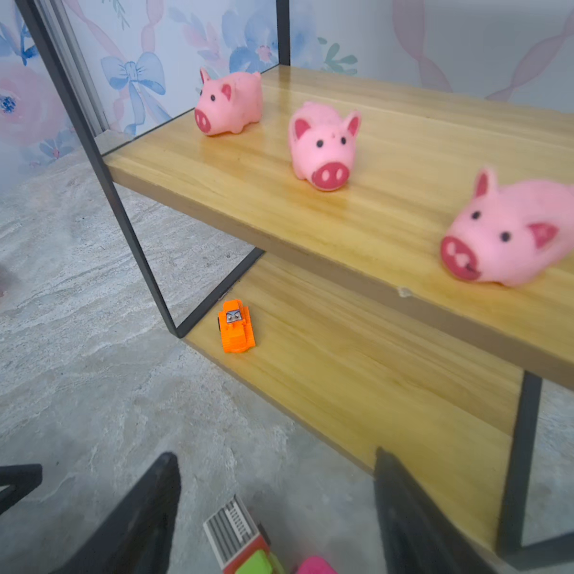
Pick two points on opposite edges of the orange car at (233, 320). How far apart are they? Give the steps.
True span ≈ 4.4 cm
Edge pixels: (230, 301), (240, 352)
Span in the image = sqrt((240 - 230)^2 + (352 - 301)^2) = 52 px
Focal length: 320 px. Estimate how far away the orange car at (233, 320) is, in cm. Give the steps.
Depth = focal length * true span / span in the image = 320 * 4.4 / 52 = 27.1 cm
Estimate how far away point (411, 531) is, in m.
0.069
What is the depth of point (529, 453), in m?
0.230
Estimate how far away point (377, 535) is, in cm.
21.4
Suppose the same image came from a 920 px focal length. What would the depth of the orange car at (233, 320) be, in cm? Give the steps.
Depth = focal length * true span / span in the image = 920 * 4.4 / 52 = 77.8 cm
